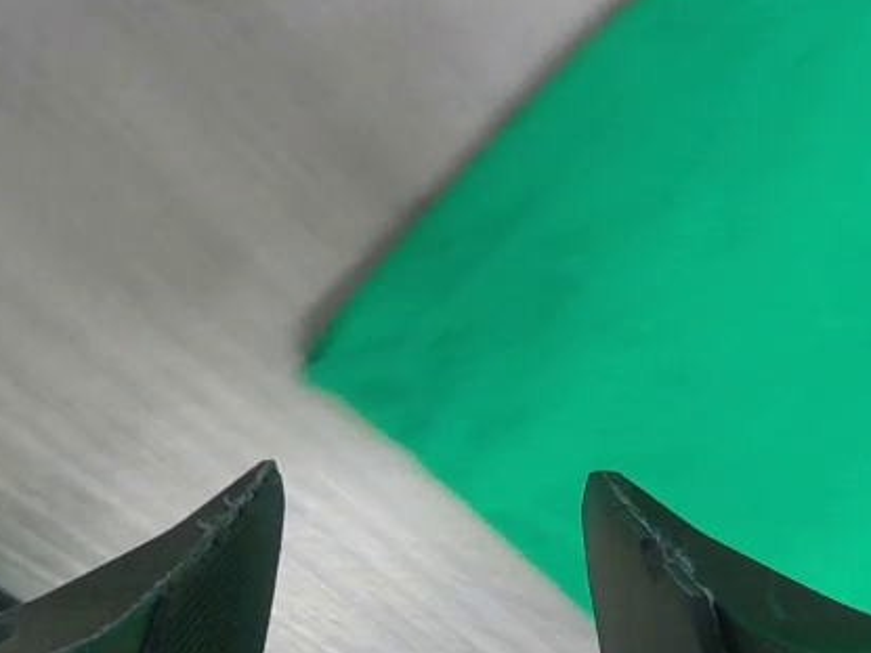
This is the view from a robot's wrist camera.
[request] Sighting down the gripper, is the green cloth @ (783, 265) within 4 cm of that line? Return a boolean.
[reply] false
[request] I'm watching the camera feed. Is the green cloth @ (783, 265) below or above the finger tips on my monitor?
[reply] above
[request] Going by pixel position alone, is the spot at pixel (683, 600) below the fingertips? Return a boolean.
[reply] true
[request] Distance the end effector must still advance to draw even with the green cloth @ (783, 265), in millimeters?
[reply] about 75 mm
